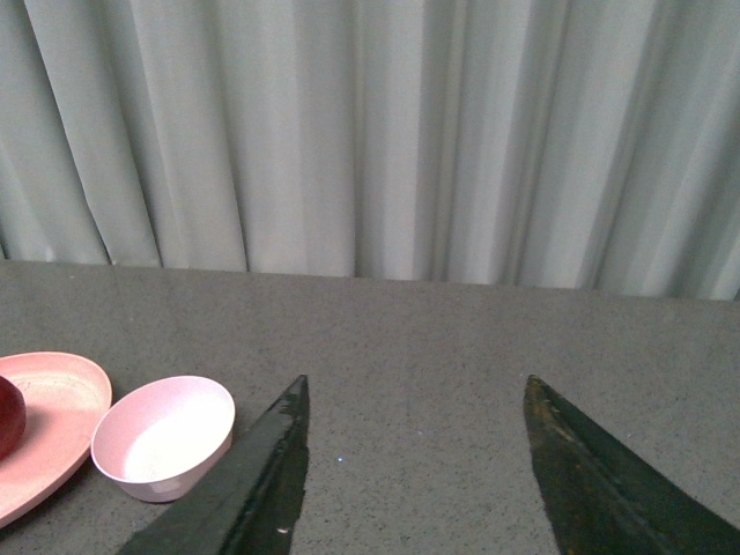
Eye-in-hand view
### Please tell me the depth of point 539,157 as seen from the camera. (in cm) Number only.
67

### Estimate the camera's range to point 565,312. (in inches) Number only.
26

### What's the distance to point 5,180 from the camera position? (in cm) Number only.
69

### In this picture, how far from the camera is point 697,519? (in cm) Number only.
6

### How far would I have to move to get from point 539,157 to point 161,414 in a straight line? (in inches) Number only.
23

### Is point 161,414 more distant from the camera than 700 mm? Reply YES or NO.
NO

